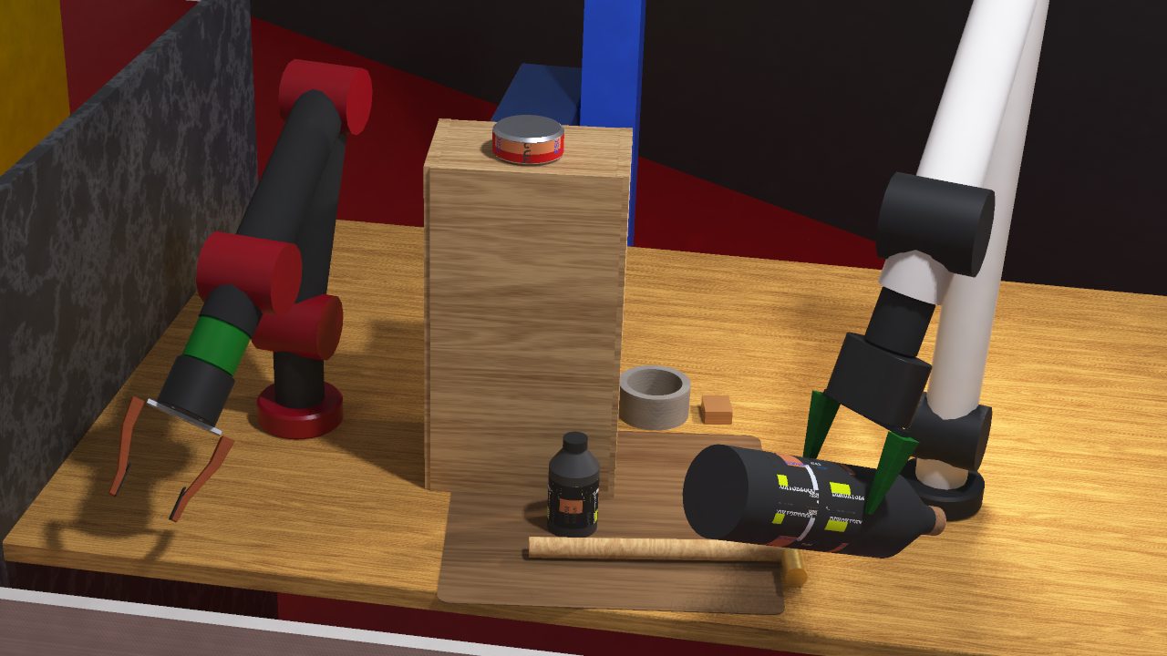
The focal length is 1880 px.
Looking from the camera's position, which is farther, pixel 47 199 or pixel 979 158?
pixel 47 199

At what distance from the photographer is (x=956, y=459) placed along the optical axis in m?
2.327

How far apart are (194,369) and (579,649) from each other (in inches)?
61.43

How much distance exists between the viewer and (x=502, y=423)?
2332 mm

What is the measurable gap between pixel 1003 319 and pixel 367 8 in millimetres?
3955

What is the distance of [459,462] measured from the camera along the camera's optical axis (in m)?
2.360

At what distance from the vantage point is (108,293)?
8.242 ft

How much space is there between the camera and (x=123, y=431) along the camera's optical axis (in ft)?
6.943

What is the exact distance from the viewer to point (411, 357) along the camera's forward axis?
270.3 centimetres

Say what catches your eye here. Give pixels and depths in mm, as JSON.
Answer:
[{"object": "can", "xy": [528, 140], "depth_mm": 2181}, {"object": "bottle", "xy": [800, 504], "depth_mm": 1740}]

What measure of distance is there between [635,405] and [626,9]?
5.162 ft

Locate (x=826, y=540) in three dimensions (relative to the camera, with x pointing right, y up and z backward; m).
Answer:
(0.231, -0.202, -1.782)

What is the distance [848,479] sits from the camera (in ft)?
5.885

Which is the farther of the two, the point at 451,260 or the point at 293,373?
the point at 293,373

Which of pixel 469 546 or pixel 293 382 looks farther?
pixel 293 382

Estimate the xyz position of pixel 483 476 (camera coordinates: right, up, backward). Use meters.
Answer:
(-0.126, -0.188, -2.368)

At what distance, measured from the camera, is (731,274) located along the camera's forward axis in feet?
9.820

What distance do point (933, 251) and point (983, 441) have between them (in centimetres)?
66.0
